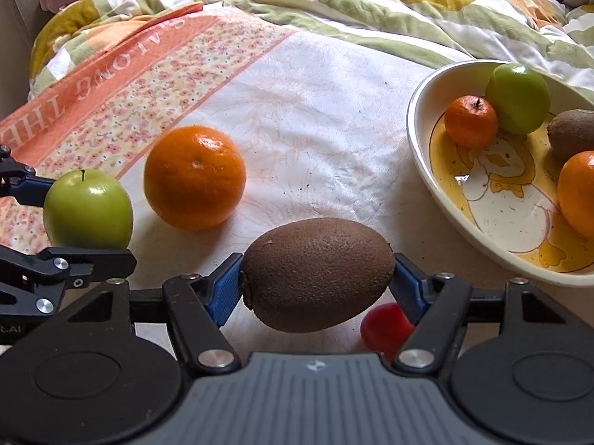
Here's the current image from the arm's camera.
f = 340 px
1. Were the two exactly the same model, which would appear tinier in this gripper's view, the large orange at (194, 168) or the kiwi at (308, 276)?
the large orange
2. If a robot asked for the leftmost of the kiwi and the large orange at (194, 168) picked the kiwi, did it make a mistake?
yes
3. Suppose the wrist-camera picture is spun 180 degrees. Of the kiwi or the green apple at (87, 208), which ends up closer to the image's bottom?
the green apple
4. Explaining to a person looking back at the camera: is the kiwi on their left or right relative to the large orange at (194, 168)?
left
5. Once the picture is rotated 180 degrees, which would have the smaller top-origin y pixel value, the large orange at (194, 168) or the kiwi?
the kiwi
